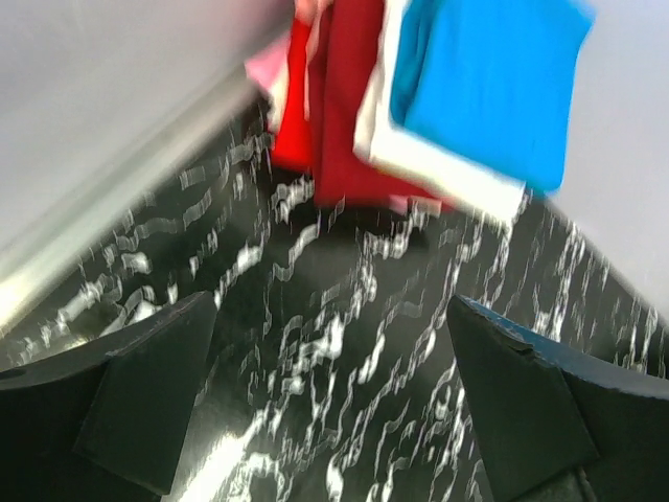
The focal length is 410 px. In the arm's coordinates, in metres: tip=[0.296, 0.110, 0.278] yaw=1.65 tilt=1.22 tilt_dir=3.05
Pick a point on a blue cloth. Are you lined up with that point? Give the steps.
Blue cloth: at (491, 101)
Going straight down, the gripper lands at: (209, 354)
Gap right in the image ≈ 0.185 m
Gap up in the image ≈ 0.212 m
Image right, in the arm's axes = (cos(yaw), sin(yaw)) = (cos(1.65), sin(1.65)) = (-0.079, 0.997)
Image up, in the arm's axes = (-sin(yaw), cos(yaw)) = (-0.997, -0.079)
Move = gap right × image right + gap up × image up = 0.185 × (-0.079, 0.997) + 0.212 × (-0.997, -0.079) = (-0.226, 0.168) m
Target = tip + move = (0.296, 0.110) + (-0.226, 0.168) = (0.070, 0.278) m
Length of the move = √((-0.226)² + 0.168²) = 0.282 m
Lined up (within 0.02 m)? 0.282 ≥ 0.02, so no
